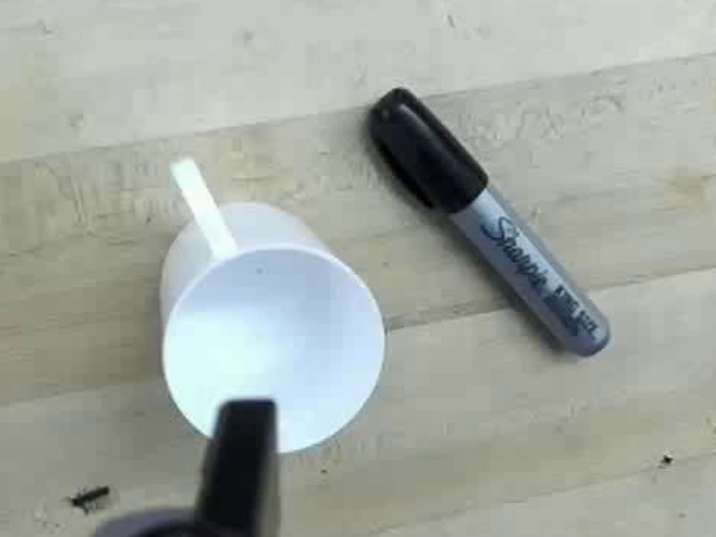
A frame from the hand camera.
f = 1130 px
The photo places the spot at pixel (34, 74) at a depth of 40.9 cm.
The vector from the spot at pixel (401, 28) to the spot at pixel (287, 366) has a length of 13.8 cm.
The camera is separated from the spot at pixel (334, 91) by 43.6 cm.
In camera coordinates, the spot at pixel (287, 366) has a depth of 39.3 cm.
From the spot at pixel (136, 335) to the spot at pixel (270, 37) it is 12.6 cm.
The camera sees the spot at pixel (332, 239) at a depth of 45.2 cm.
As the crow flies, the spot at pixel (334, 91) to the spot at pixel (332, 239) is 5.8 cm.
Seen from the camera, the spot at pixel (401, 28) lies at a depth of 43.5 cm.
